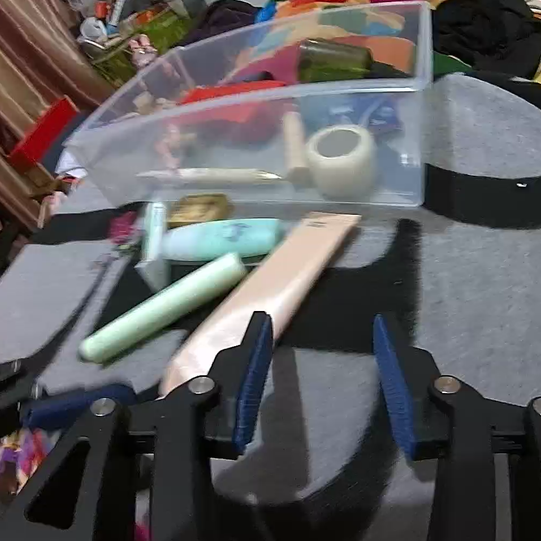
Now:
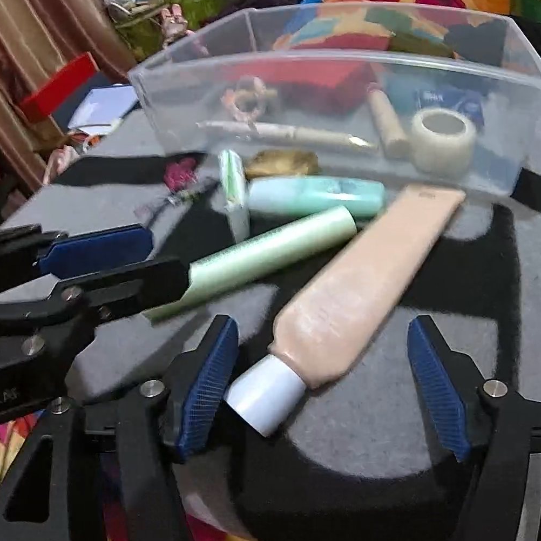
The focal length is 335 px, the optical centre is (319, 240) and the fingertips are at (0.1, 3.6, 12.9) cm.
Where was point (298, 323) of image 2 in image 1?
[178, 375]
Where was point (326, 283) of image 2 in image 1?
[209, 330]
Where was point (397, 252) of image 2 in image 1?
[280, 291]
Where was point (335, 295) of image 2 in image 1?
[213, 344]
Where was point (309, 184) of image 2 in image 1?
[209, 231]
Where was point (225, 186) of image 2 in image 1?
[146, 241]
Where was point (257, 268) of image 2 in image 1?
[161, 319]
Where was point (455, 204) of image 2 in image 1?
[348, 230]
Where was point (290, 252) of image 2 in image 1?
[187, 301]
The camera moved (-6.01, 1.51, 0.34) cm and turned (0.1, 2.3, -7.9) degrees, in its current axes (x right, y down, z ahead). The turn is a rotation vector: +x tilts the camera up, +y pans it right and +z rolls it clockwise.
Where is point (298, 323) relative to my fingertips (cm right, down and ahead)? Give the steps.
Match in image 1: (178, 375)
Lens distortion: too large to triangulate
Depth by eye ≈ 12.1 cm
Right of the camera = (x − centre x) × depth ÷ focal length = (298 − 319) × 12.1 ÷ 335 = -0.8 cm
Down from the camera = (y − centre y) × depth ÷ focal length = (323 − 240) × 12.1 ÷ 335 = 3.0 cm
Offset = (right, down, depth) − fingertips = (-0.8, 3.0, 12.1) − (0.1, 3.6, 12.9) = (-0.9, -0.6, -0.8) cm
Would the fingertips close on that exact spot? yes
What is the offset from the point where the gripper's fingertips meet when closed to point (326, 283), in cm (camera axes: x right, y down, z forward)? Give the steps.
Match in image 1: (209, 330)
Lens distortion: small
Without the rotation = (209, 330) rotated by (-0.1, -2.3, 7.9) degrees = (182, 315)
Disparity in x = 182 − 326 = -144 px
Pixels from centre = 182 − 319 = -137 px
Depth = (focal length × move right − pixels from centre × move ahead) ÷ disparity = (335 × (-6.01) − (-137) × 0.34) ÷ (-144) = (-2013.35 − (-46.58)) ÷ (-144) = -1966.77 ÷ (-144) = 13.7 cm
Right of the camera = (x − centre x) × depth ÷ focal length = (326 − 319) × 13.7 ÷ 335 = 0.3 cm
Down from the camera = (y − centre y) × depth ÷ focal length = (283 − 240) × 13.7 ÷ 335 = 1.8 cm
Offset = (right, down, depth) − fingertips = (0.3, 1.8, 13.7) − (0.1, 3.6, 12.9) = (0.2, -1.8, 0.8) cm
Would the fingertips close on that exact spot? maybe
